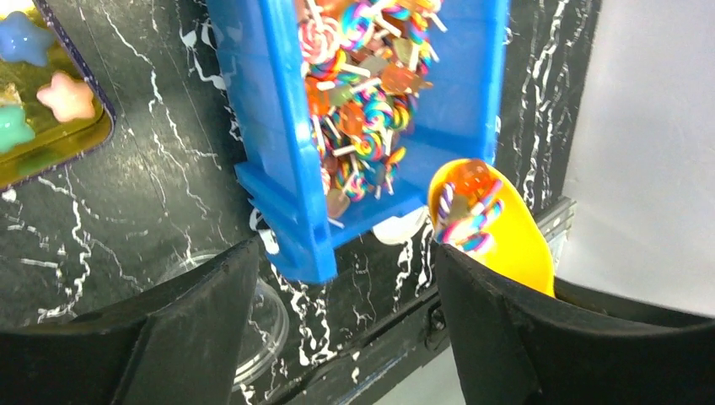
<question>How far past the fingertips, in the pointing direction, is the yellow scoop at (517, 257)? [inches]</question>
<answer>~1.8 in.</answer>
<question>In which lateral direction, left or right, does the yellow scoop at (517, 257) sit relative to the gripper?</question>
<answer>Right.</answer>
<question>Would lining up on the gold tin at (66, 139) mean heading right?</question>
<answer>No.</answer>
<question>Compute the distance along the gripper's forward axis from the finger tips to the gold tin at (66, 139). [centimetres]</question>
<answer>~6.9 cm.</answer>
